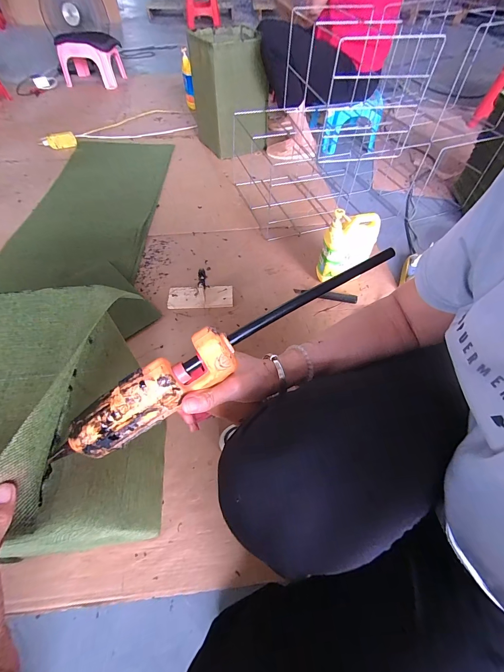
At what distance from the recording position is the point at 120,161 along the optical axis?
144.5 cm

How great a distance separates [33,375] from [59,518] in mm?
145

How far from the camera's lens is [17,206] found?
1214 millimetres

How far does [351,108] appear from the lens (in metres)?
1.17

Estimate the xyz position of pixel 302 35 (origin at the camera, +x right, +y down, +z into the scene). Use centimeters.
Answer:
(16.9, -101.1, 97.1)

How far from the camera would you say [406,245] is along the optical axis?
104.6 cm

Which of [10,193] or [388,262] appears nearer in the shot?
[388,262]

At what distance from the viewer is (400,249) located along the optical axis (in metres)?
1.04

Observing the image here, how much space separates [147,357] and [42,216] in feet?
2.64

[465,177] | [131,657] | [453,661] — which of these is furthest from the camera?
[465,177]

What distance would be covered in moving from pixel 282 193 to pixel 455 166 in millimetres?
838

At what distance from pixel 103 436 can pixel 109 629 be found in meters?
0.51

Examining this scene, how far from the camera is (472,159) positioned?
1.14 m

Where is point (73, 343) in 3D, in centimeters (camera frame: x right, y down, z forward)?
(-20.2, 0.9, 33.2)

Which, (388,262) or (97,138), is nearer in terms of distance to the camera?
(388,262)

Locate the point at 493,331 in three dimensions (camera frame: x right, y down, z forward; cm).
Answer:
(18.1, -0.3, 21.8)

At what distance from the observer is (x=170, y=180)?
1.28 meters

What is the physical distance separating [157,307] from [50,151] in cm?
119.7

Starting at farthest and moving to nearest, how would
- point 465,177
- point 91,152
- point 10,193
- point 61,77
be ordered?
point 61,77
point 91,152
point 10,193
point 465,177

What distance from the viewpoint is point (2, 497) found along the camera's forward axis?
0.707 feet

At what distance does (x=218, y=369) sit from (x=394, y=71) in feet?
4.83

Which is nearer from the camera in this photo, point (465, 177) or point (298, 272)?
point (298, 272)

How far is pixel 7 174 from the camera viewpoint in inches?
52.81
